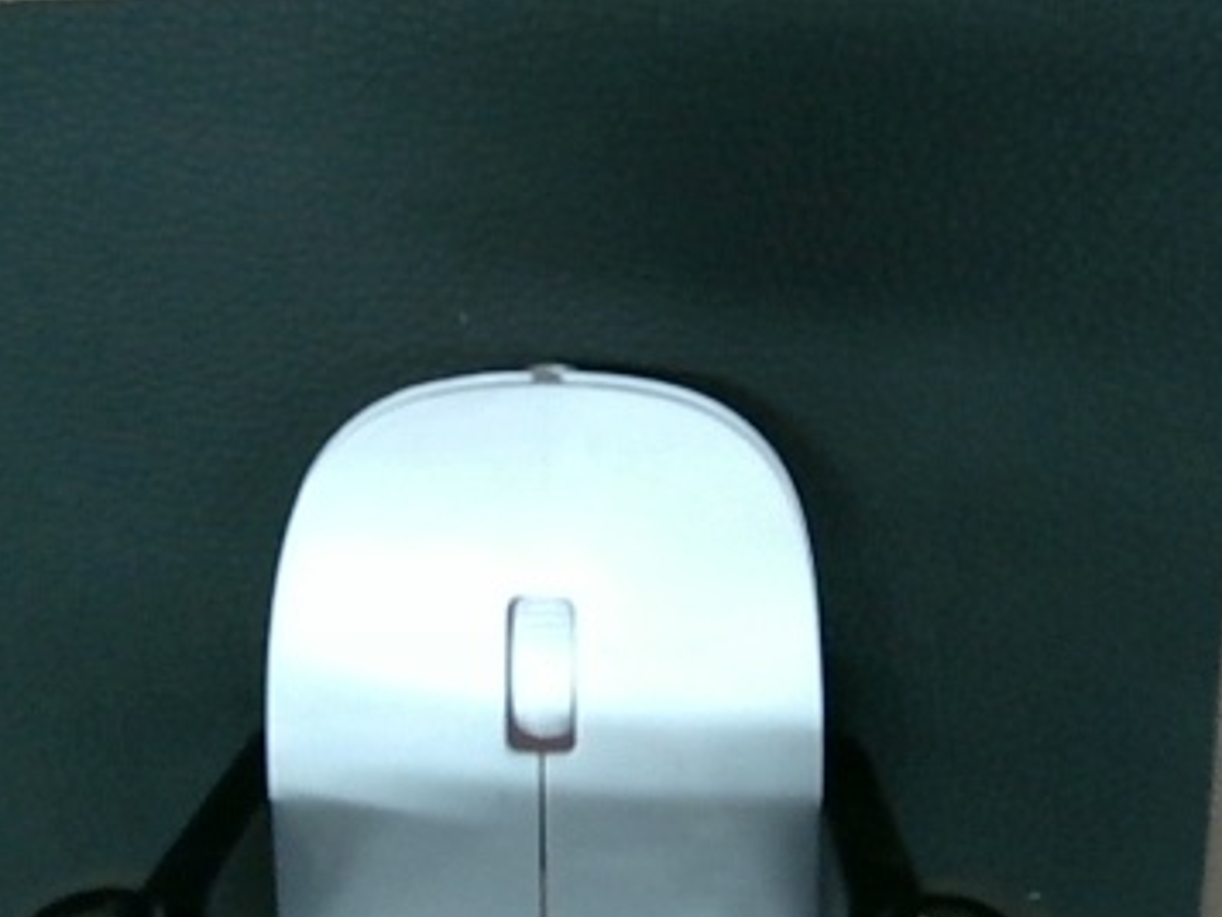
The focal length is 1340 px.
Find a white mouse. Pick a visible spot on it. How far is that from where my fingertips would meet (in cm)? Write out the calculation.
Where the fingertips would meet: at (555, 847), depth ~ 16.4 cm
White mouse: at (547, 726), depth ~ 13.2 cm
Ahead = object depth - fingertip depth = 13.2 - 16.4 = -3.2 cm
Right of the fingertips ~ 0.1 cm
Down from the fingertips ~ -2.4 cm
Distance = sqrt(ahead**2 + right**2 + down**2) = sqrt((-3.2)**2 + 0.1**2 + (-2.4)**2) = 4.0 cm
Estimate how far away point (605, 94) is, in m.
0.138
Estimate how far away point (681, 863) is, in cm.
13.4
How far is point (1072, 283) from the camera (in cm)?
13.9
